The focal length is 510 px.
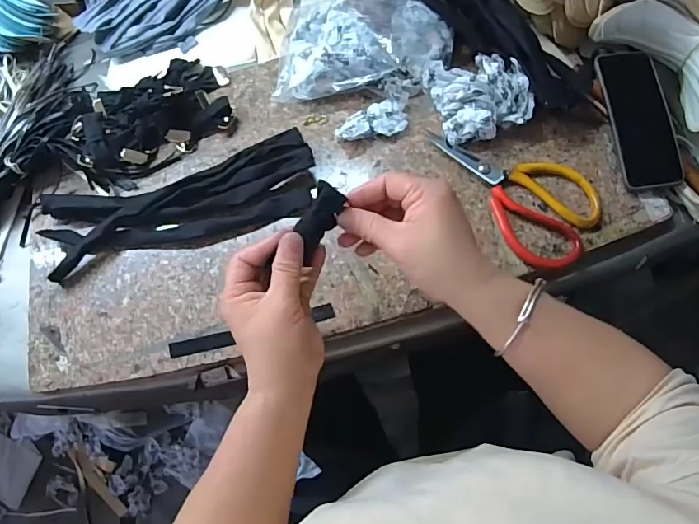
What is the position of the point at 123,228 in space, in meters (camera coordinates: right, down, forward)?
(-0.234, -0.031, 0.492)

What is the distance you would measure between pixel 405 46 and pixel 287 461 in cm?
45.5

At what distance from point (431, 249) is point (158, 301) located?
277 mm

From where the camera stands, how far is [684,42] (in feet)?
1.457

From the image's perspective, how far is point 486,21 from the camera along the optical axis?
1.662 feet

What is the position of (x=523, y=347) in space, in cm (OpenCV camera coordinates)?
(12.6, 6.3, 34.7)

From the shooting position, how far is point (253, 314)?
34.6 cm

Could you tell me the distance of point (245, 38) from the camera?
60.4 cm

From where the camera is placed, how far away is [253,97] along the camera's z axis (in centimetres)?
55.2

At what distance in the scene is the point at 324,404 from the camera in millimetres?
633

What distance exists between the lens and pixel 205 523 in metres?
0.342

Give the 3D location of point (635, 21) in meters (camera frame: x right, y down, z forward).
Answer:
(0.327, -0.244, 0.448)

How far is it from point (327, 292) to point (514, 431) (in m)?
0.266

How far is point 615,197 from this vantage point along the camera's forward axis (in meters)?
0.469

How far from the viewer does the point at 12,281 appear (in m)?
0.501
